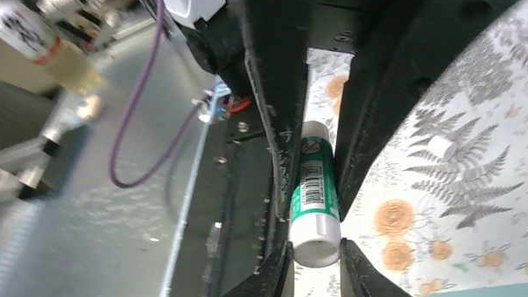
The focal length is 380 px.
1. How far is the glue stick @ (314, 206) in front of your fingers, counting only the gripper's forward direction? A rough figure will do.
1 cm
